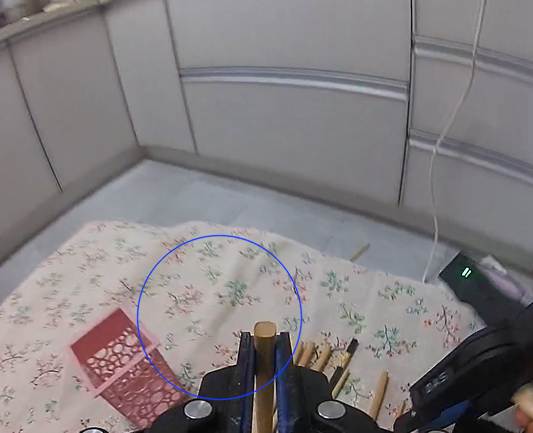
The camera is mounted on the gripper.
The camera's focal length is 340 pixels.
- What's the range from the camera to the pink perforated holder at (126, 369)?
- 25.9 cm.
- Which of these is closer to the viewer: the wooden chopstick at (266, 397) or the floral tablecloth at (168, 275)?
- The wooden chopstick.
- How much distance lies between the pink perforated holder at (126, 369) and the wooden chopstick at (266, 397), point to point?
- 20.0 cm.
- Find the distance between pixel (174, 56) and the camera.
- 105.4 cm.
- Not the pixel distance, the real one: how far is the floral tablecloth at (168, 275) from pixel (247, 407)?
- 44.7 cm.
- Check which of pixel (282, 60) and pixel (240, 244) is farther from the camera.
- Pixel (282, 60).
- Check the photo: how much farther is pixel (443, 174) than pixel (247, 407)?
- 67.1 cm.
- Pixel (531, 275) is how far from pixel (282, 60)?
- 89.9 cm.
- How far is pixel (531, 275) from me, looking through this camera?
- 72.7 cm.
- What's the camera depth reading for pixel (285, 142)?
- 100.8 cm.
